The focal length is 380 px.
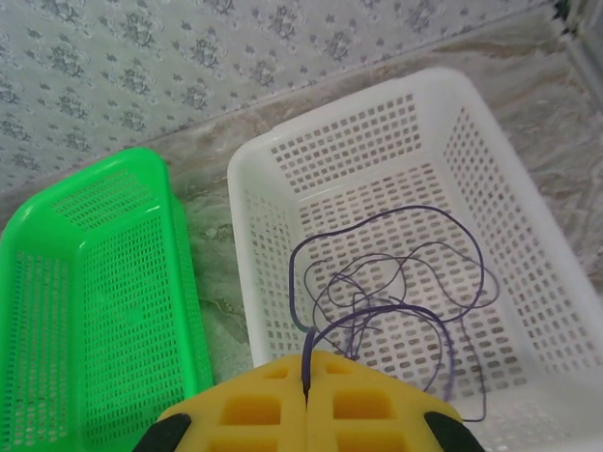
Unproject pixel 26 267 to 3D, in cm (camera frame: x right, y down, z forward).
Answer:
(-37.4, 5.6, 50.8)

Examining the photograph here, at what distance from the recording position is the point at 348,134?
0.423 metres

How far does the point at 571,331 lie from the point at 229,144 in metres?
0.475

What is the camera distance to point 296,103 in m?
0.565

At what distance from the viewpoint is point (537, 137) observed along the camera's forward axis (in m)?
0.434

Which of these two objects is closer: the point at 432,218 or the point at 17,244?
the point at 432,218

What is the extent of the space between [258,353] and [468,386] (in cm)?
20.0

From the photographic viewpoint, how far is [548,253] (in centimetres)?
29.0

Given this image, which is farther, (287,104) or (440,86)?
(287,104)

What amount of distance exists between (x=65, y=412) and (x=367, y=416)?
1.764 ft

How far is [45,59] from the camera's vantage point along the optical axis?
494 mm

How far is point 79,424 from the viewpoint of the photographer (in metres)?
0.467

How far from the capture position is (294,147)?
426 mm

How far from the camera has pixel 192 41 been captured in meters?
0.497

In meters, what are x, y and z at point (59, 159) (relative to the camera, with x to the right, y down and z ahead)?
(-0.436, -0.119, 0.674)

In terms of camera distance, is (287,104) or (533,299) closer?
(533,299)

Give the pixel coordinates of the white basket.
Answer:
(416, 103)

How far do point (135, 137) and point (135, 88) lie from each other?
4.49 inches
